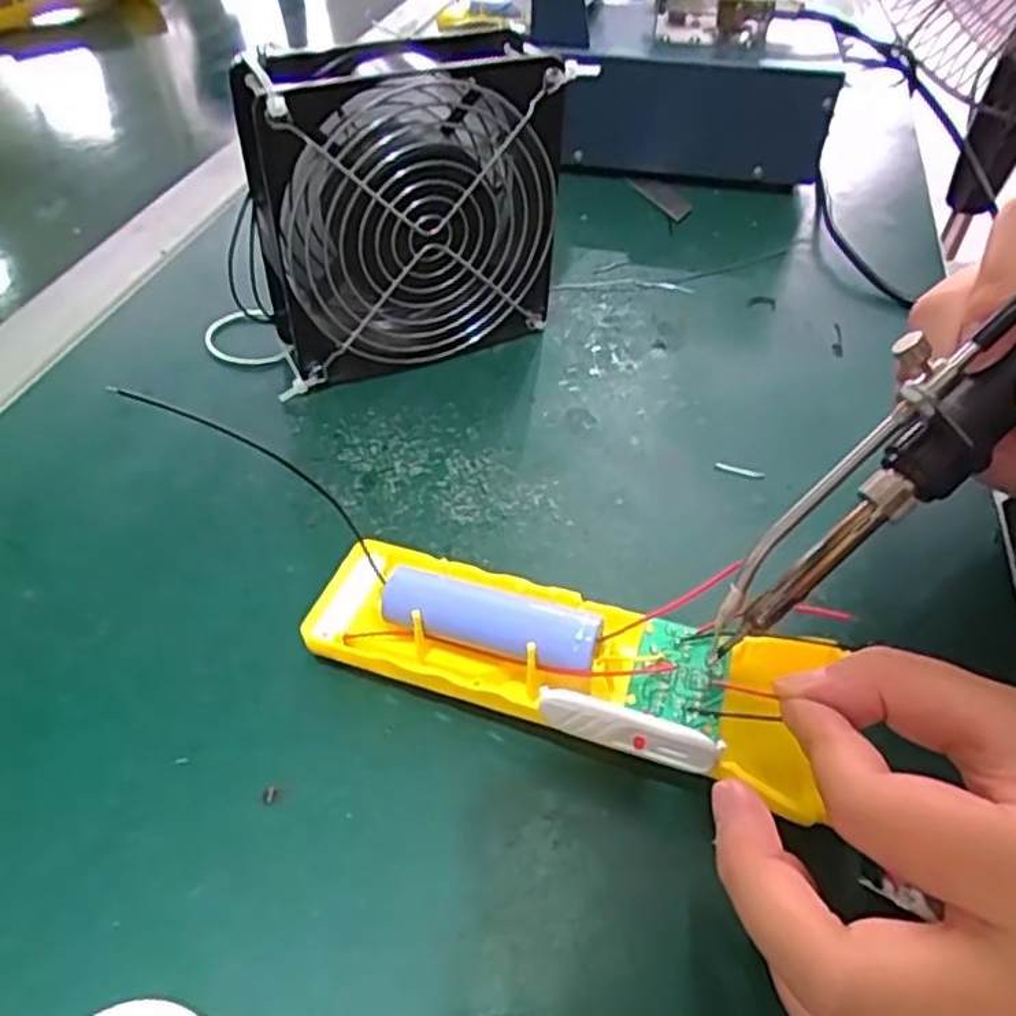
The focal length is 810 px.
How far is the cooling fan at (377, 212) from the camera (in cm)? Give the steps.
Opposite edges: (396, 40), (396, 372)
Real size ≈ 13.8 cm
Size in pixels = 372 − 40 = 332 px
Distance from the camera = focal length × real size / size in pixels = 810 × 13.8 / 332 = 33.7 cm
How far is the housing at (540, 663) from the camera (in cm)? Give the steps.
Opposite edges: (302, 624), (825, 807)
Real size ≈ 16.4 cm
Size in pixels = √((825 − 302)² + (807 − 624)²) = 554 px
Distance from the camera = focal length × real size / size in pixels = 810 × 16.4 / 554 = 24.0 cm
